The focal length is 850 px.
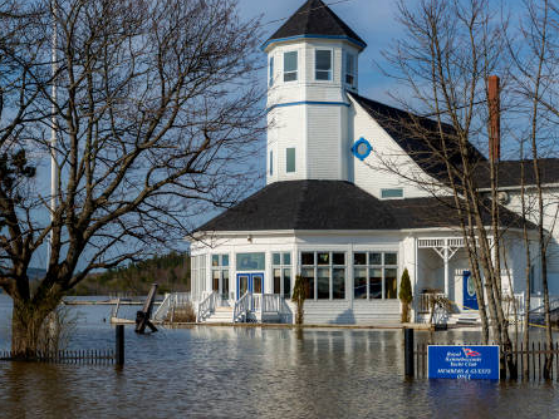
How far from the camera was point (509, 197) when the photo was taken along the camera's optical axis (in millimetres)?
40889

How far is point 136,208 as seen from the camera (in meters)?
20.2

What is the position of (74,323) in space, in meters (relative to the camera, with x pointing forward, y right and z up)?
(21.23, -5.13, -2.85)

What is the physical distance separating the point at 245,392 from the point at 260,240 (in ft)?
79.1

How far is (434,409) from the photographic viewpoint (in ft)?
42.7

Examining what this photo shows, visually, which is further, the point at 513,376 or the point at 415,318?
the point at 415,318

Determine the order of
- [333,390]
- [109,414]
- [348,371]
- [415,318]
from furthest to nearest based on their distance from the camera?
[415,318], [348,371], [333,390], [109,414]

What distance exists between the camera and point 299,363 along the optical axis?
810 inches

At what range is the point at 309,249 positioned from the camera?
38.6 m

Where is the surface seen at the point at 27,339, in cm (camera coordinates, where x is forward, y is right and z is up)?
(2042, -609, -314)

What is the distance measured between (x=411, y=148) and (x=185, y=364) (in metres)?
25.5

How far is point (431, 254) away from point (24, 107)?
24401 mm

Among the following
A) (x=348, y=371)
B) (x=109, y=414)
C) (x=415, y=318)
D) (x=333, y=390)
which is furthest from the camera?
(x=415, y=318)

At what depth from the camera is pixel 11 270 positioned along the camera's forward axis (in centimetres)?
2024

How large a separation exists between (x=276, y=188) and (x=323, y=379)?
84.8ft

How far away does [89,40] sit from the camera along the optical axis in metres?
19.2

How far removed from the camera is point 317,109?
1681 inches

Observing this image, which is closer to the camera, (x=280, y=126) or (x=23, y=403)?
(x=23, y=403)

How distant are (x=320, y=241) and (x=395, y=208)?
14.2 ft

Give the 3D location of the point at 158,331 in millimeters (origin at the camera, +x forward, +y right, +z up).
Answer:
(34527, -4910, -4988)

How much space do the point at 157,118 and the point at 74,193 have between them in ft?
8.45

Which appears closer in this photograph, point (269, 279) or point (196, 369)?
point (196, 369)

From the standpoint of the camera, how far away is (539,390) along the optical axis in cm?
1520
